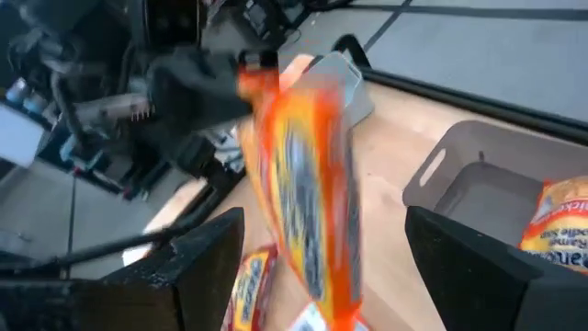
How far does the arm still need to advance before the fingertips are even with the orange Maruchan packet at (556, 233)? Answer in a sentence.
The orange Maruchan packet at (556, 233) lies ahead of the gripper tips, along the gripper axis, by 0.140 metres.
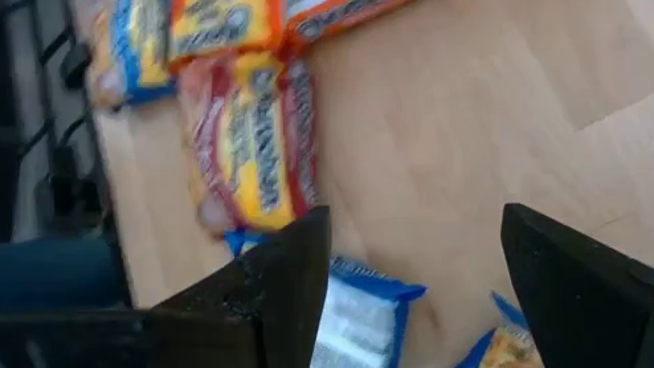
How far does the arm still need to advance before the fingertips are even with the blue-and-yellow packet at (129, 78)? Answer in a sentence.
The blue-and-yellow packet at (129, 78) lies ahead of the gripper tips, along the gripper axis, by 0.249 metres.
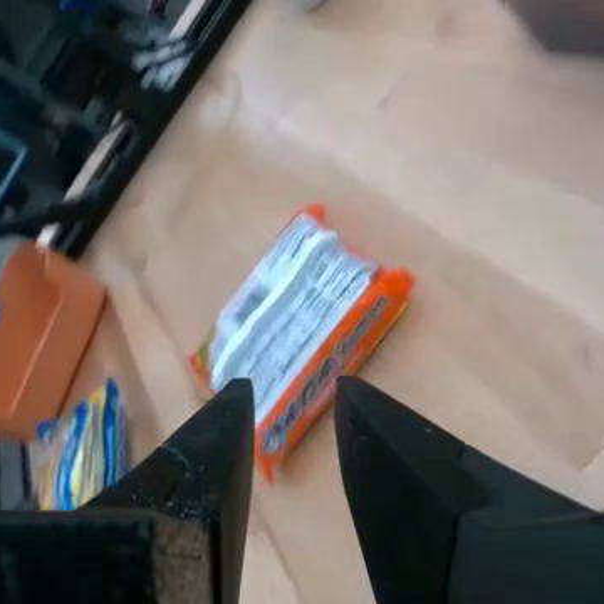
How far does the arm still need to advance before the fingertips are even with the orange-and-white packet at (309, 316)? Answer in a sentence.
The orange-and-white packet at (309, 316) lies ahead of the gripper tips, along the gripper axis, by 0.190 metres.
